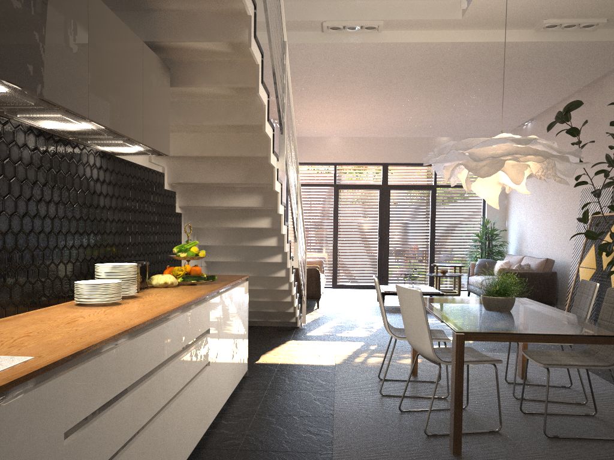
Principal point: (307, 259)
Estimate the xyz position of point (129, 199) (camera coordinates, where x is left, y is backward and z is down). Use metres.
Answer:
(1.16, -3.47, -0.39)

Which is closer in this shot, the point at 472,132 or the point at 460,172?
the point at 460,172

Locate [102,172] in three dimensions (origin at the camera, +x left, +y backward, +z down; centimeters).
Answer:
(118, -308, -50)

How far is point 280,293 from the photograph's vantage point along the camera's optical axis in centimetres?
627

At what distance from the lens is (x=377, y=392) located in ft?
13.8

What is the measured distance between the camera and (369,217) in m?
12.3

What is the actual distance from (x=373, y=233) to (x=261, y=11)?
23.7ft

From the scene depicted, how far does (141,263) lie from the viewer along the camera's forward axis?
329cm

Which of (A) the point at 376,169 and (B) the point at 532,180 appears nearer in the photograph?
(B) the point at 532,180

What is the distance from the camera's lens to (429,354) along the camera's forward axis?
11.0 ft

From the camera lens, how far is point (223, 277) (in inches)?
173

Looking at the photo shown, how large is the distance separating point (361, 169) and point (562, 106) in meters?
4.51

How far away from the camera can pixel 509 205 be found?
1171 centimetres

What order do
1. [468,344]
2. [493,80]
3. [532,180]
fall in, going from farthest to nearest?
[532,180] → [493,80] → [468,344]

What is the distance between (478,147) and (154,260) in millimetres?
2424

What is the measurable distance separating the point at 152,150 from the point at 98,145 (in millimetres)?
295

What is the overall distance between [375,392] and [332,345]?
5.89 feet

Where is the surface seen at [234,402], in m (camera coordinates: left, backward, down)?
(0.54, -3.93, 1.06)

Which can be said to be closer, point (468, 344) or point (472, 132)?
point (468, 344)

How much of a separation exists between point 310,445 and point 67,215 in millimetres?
1864

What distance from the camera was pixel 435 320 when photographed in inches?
312

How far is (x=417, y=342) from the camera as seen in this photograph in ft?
11.4

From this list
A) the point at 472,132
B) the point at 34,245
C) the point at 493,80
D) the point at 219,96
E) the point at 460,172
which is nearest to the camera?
the point at 34,245
